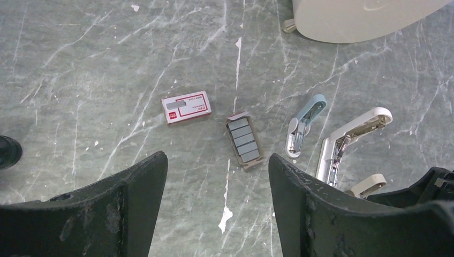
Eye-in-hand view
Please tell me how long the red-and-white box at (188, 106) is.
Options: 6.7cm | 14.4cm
6.7cm
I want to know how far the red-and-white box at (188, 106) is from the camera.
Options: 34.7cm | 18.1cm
34.7cm
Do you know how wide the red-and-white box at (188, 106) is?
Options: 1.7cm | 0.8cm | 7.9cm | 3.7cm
3.7cm
